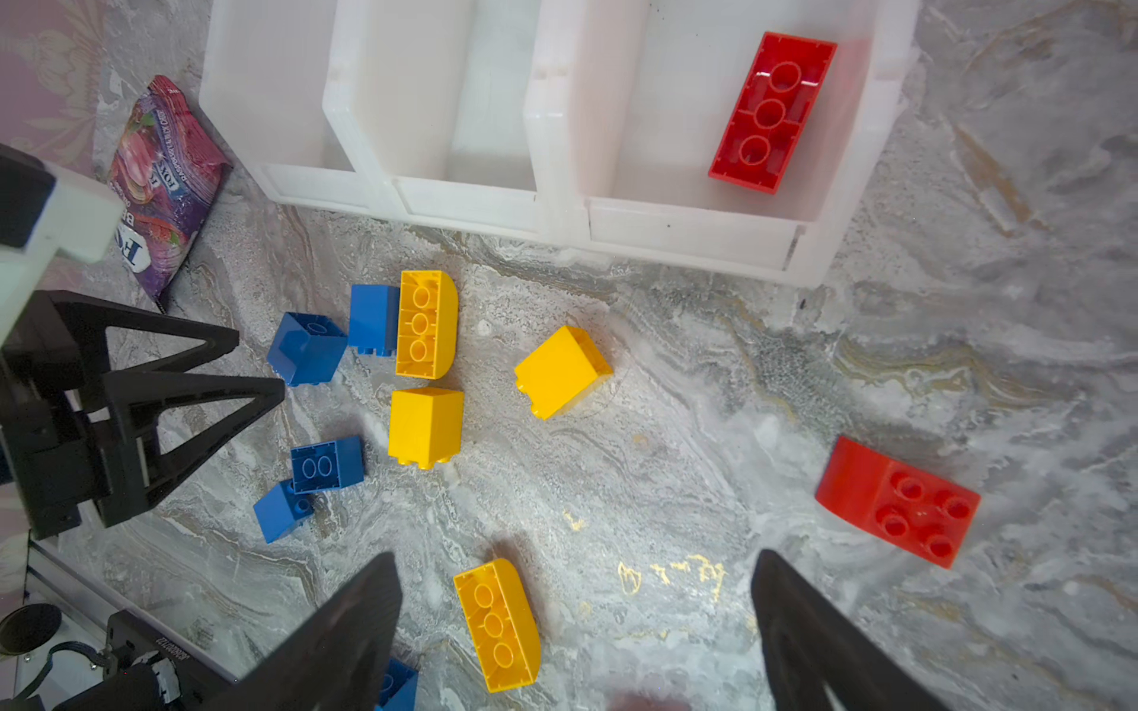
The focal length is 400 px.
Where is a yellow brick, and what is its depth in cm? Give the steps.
Position in the image: (424, 438)
Opposite edges: (390, 426), (461, 431)
Size in the image = √((461 - 390)² + (431 - 426)²) = 71 px
Real size ≈ 4.3 cm
Depth = focal length × real size / size in the image = 400 × 4.3 / 71 = 24.2 cm
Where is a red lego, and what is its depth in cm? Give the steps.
Position in the image: (902, 505)
Opposite edges: (880, 537), (910, 467)
Size in the image = √((910 - 880)² + (537 - 467)²) = 76 px
Real size ≈ 3.1 cm
Depth = focal length × real size / size in the image = 400 × 3.1 / 76 = 16.3 cm
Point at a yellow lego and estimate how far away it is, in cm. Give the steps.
Position in the image: (492, 596)
Opposite edges: (471, 635), (532, 615)
Size in the image = √((532 - 471)² + (635 - 615)²) = 64 px
Real size ≈ 3.9 cm
Depth = focal length × real size / size in the image = 400 × 3.9 / 64 = 24.4 cm
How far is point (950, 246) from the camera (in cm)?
18.0
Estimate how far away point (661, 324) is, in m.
0.225
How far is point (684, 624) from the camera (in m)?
0.218
